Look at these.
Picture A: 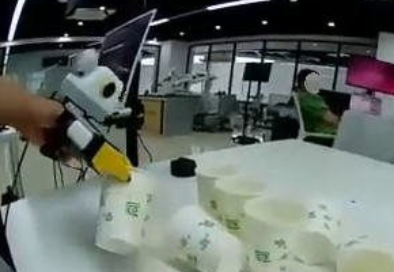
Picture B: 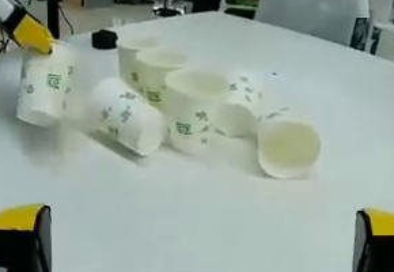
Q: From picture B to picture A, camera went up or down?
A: Up
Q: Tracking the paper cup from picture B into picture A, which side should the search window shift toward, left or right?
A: Right
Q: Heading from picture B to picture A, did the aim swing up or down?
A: Up
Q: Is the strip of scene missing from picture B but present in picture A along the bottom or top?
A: Top
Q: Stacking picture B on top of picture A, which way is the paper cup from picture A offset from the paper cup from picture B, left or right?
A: Right
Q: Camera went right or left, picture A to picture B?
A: Right
